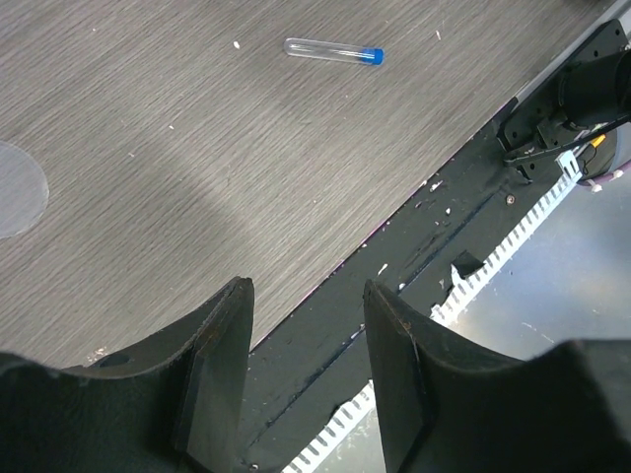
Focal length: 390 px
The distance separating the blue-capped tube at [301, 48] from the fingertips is two hundred thirty-two millimetres.
